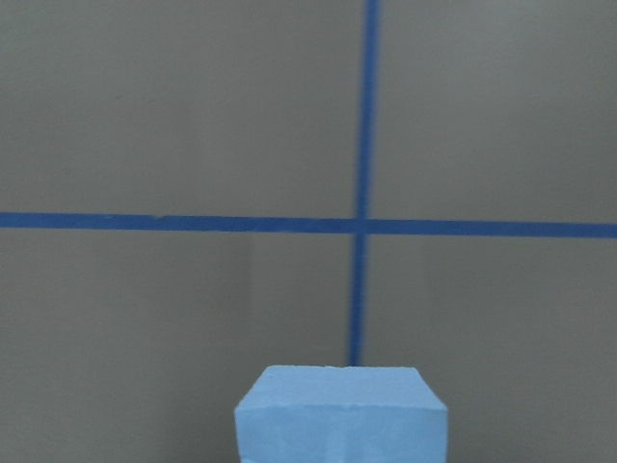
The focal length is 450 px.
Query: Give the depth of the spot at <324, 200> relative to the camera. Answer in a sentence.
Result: The spot at <324, 200> appears at a camera distance of 12.2 inches.
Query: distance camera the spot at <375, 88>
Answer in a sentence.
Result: In camera coordinates, the spot at <375, 88> has a depth of 12.4 inches.
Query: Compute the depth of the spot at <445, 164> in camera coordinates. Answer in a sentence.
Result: Seen from the camera, the spot at <445, 164> lies at a depth of 12.4 inches.
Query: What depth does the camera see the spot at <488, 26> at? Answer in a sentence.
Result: The z-distance from the camera to the spot at <488, 26> is 12.5 inches.
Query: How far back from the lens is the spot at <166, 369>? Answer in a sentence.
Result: The photo places the spot at <166, 369> at a depth of 12.0 inches.
